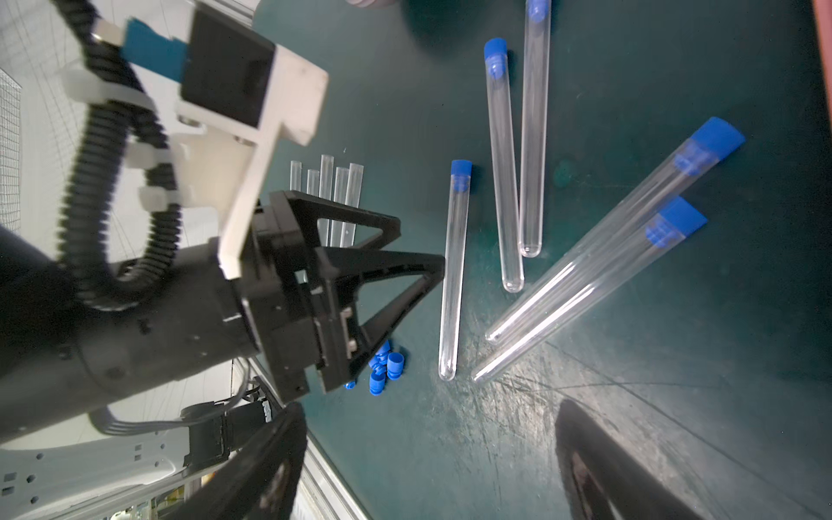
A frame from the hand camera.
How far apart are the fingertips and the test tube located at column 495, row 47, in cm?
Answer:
Roughly 22.4 centimetres.
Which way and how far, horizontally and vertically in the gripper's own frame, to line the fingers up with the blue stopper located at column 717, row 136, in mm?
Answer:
Aligning the claw with the blue stopper located at column 717, row 136 in the end effector's frame takes 128 millimetres to the right and 73 millimetres up.
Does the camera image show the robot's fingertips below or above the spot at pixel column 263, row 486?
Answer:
The robot's fingertips appear above the spot at pixel column 263, row 486 in the camera image.
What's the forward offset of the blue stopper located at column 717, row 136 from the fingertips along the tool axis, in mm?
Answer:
It's 75 millimetres.
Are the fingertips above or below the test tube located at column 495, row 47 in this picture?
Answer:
The fingertips appear below the test tube located at column 495, row 47 in the picture.
